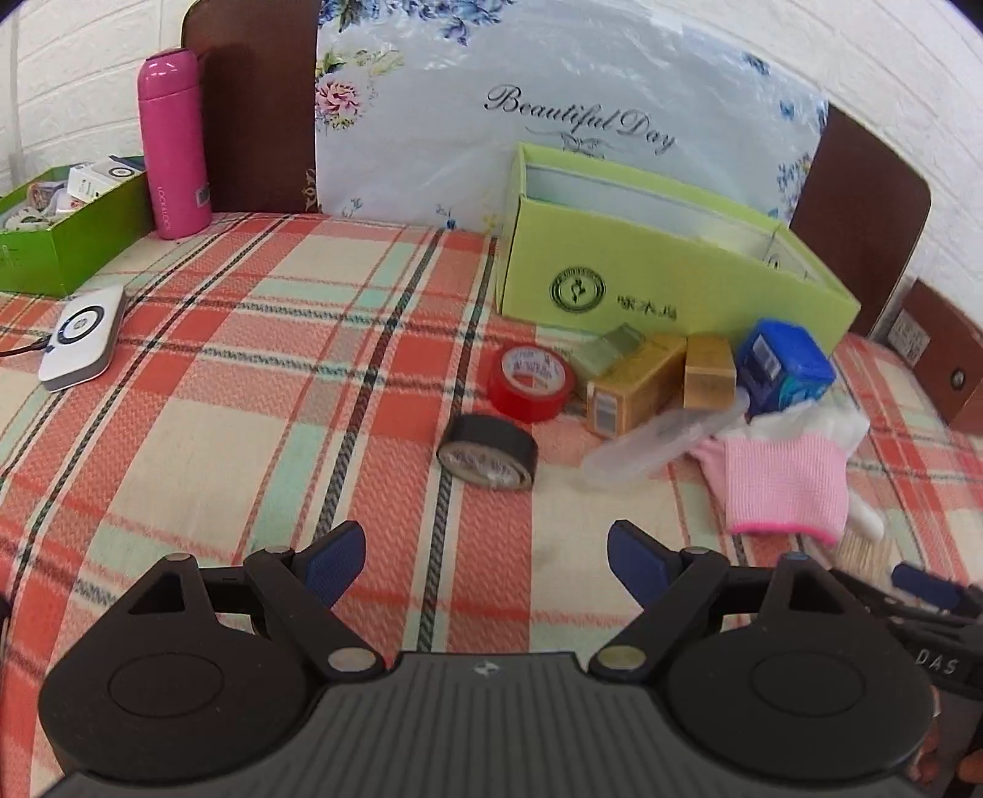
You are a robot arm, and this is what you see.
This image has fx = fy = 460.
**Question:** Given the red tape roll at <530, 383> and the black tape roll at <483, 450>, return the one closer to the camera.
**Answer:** The black tape roll.

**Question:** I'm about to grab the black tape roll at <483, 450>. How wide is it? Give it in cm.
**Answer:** Approximately 4.3 cm.

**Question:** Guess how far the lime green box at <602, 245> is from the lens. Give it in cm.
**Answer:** Approximately 25.4 cm.

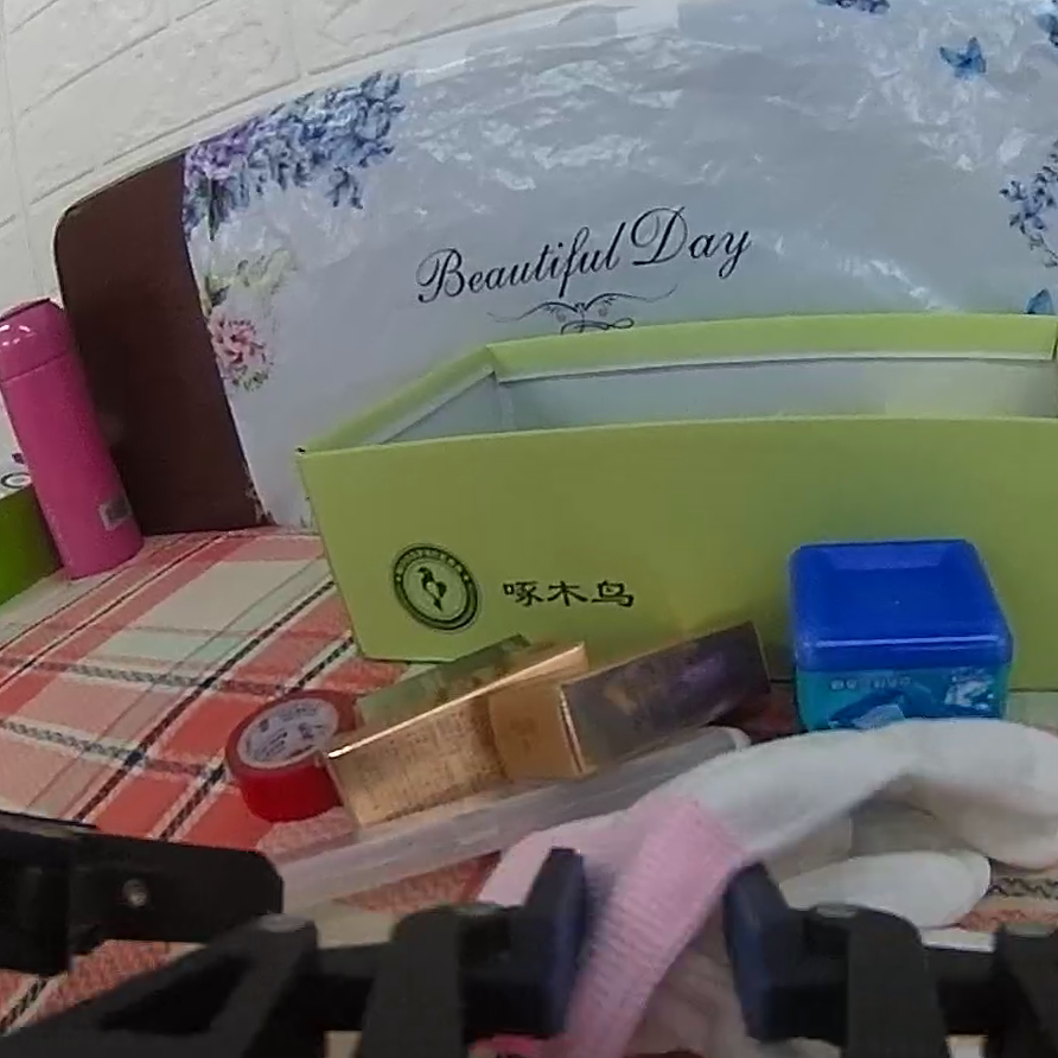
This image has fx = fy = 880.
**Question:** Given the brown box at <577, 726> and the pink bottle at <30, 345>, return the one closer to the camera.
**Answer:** The brown box.

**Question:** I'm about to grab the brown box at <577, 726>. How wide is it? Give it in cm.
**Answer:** Approximately 2.2 cm.

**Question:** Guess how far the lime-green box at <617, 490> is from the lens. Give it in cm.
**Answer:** Approximately 26.0 cm.

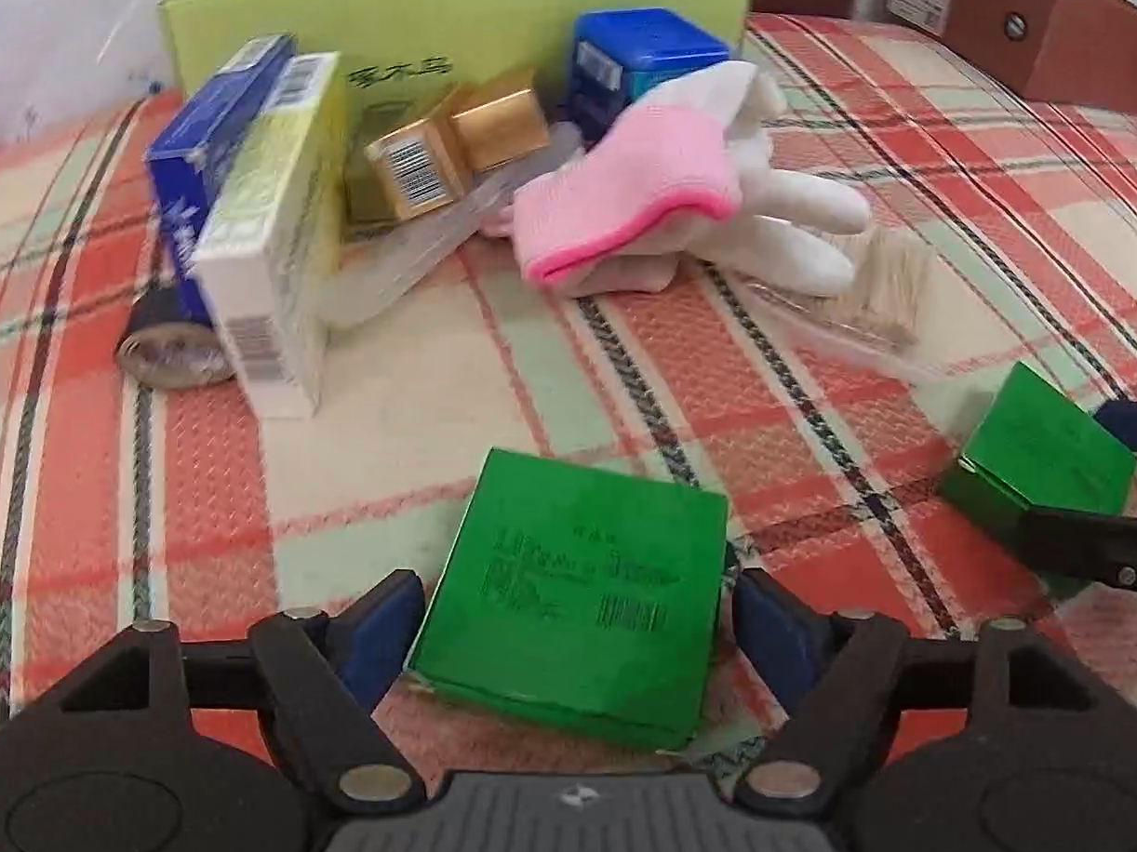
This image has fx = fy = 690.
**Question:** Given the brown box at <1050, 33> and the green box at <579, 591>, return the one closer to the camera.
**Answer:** The green box.

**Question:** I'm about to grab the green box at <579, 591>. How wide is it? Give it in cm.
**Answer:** Approximately 5.6 cm.

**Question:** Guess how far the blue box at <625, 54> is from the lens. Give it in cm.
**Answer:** Approximately 25.2 cm.

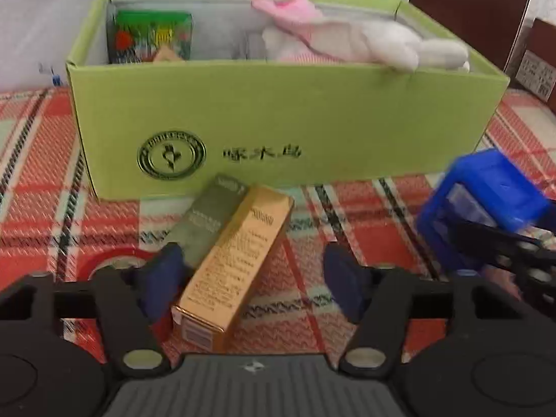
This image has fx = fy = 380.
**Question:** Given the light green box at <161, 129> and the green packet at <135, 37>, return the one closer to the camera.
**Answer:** The light green box.

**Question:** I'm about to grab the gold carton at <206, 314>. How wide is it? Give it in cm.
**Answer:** Approximately 2.2 cm.

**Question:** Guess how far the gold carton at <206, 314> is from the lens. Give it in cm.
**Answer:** Approximately 13.6 cm.

